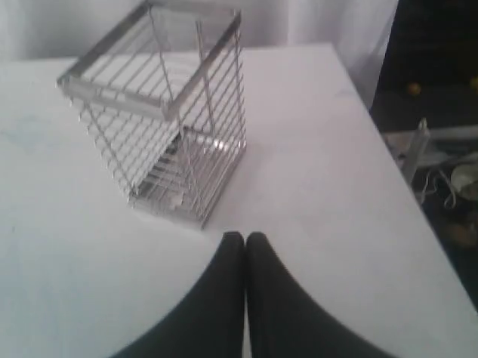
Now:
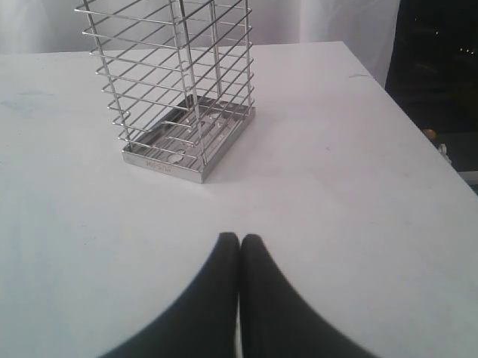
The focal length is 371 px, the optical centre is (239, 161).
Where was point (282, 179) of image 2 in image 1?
[272, 227]
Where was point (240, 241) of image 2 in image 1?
on the gripper
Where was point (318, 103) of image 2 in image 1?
[304, 130]
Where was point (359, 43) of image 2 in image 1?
[347, 40]
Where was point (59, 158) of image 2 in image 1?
[67, 199]
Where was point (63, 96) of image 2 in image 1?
[58, 116]
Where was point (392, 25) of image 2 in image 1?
[379, 24]
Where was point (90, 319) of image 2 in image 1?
out of view
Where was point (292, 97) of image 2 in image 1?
[280, 123]
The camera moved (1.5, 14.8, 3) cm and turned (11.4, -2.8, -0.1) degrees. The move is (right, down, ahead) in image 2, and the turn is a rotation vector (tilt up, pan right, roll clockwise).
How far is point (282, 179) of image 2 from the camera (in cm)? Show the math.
Same point in image 1: (272, 227)
Lens distortion: small
Corrected for the turn = (272, 227) rotated by (-11.4, 2.8, 0.1) degrees = (293, 308)
Shift in y = 308 - 179 = 129 px
Pixels from centre = 308 - 161 = 147 px
Depth = (focal length × move down - pixels from centre × move ahead) / shift = (371 × 14.8 - 147 × 3) / 129 = (5490.8 - 441) / 129 = 5049.8 / 129 = 39.1 cm
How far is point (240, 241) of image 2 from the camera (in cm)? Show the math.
Same point in image 1: it moves with the camera, so can't triangulate
Depth by eye ≈ 10.0 cm
